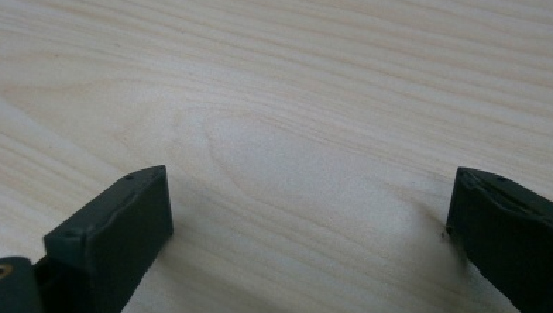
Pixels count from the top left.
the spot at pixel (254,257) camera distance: 9.8 cm
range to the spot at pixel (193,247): 9.9 cm
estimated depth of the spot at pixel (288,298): 9.2 cm
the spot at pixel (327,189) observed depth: 10.8 cm
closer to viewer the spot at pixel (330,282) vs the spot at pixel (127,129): The spot at pixel (330,282)
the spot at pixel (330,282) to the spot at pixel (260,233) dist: 2.7 cm
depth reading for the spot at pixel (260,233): 10.1 cm
